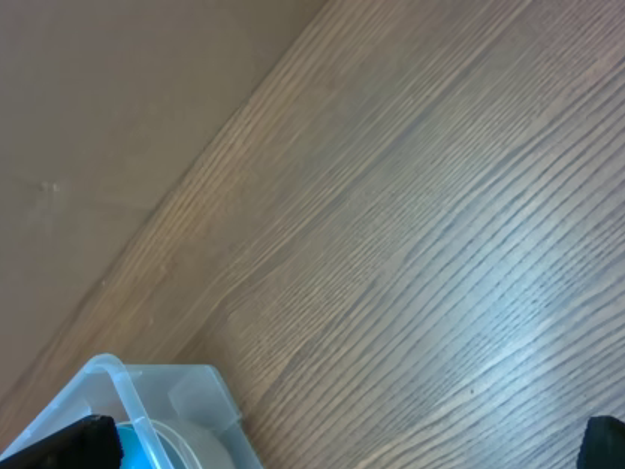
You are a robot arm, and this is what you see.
<question>Does the end effector need a leftward or rightward shift to align with the container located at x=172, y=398? Tell me briefly.</question>
<answer>Left, no doubt.</answer>
<question>If the end effector travels 6 inches straight along where it's pointed, does it stop short of the container? (Y/N)</question>
<answer>Y</answer>
